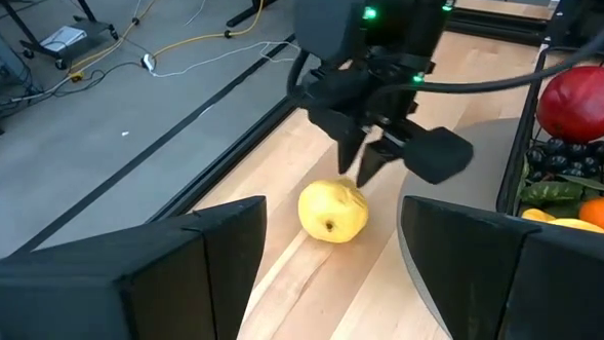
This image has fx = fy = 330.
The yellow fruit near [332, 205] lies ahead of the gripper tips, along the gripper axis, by 25.0 cm.
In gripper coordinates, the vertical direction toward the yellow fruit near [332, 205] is down.
